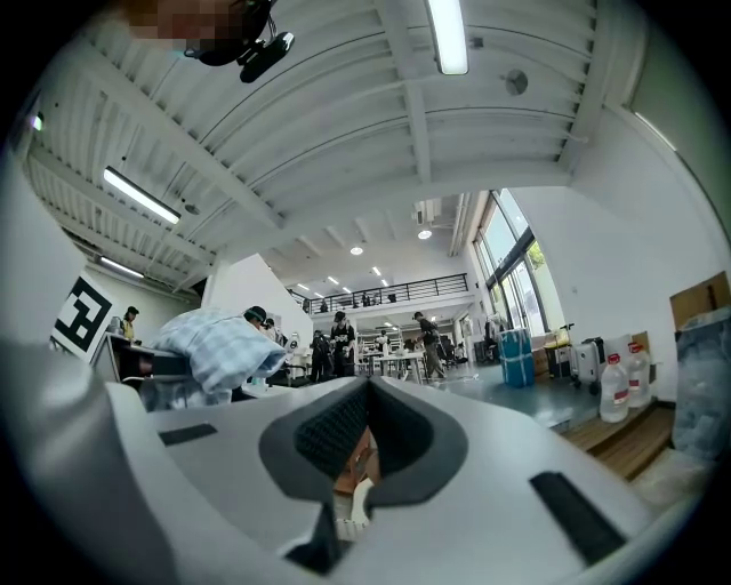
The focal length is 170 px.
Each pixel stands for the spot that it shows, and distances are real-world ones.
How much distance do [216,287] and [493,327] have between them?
701.2 cm

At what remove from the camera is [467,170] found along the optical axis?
1.532 m

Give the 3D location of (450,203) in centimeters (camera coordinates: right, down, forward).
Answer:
(282.0, -305.8, 524.1)

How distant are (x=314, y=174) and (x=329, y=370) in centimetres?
281.0

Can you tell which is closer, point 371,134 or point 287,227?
point 371,134

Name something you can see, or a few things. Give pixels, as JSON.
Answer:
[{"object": "garment", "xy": [218, 349]}]

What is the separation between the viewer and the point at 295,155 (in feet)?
4.665

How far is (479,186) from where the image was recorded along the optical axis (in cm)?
156.4

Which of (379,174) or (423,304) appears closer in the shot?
(379,174)

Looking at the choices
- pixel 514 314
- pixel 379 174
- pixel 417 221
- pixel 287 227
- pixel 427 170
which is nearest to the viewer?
pixel 427 170

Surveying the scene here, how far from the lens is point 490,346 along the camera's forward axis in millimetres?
4774

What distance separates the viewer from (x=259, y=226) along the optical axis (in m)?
2.311

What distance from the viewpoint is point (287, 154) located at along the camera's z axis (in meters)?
1.392

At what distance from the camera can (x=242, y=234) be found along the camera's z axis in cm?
241.9

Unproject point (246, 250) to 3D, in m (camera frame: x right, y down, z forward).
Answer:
(-2.030, -0.694, 2.470)

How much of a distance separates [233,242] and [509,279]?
6.474m

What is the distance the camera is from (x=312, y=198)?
1997mm

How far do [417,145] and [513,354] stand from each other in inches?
123.00
